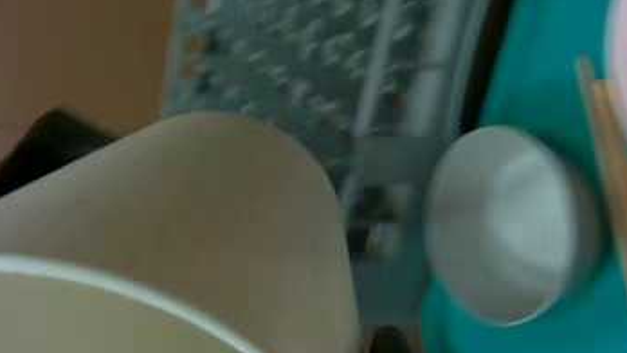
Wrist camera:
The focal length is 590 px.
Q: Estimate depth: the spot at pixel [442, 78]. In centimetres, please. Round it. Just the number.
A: 39
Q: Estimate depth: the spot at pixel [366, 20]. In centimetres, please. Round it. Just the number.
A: 52
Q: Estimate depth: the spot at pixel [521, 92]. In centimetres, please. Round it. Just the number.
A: 39
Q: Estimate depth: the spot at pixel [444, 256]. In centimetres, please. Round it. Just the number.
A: 39
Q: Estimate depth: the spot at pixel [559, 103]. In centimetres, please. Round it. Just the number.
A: 36
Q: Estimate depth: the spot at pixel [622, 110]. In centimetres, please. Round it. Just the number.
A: 32
